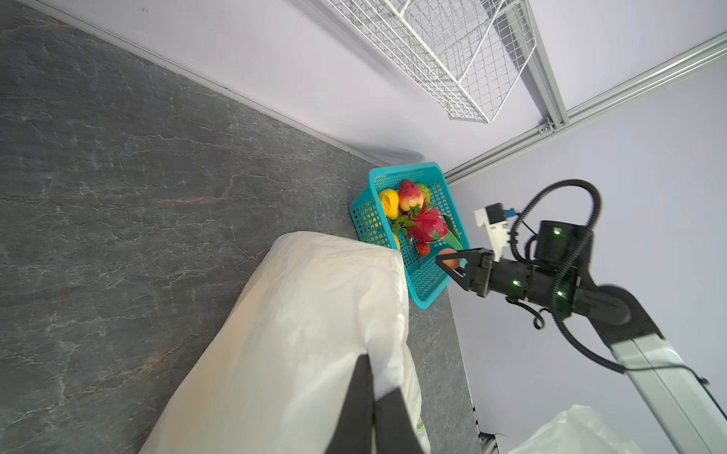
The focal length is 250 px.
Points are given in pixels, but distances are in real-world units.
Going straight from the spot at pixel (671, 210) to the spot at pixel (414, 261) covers 55.7 centimetres.
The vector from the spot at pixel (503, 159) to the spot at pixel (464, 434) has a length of 70.2 centimetres.
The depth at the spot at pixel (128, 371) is 25.4 centimetres.
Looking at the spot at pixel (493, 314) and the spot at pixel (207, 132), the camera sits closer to the spot at pixel (207, 132).
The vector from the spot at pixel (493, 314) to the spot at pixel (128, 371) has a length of 78.2 centimetres.
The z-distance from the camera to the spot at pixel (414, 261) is 67.5 centimetres.
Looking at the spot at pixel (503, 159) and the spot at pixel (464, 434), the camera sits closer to the spot at pixel (464, 434).
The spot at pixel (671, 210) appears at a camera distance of 54.8 centimetres.
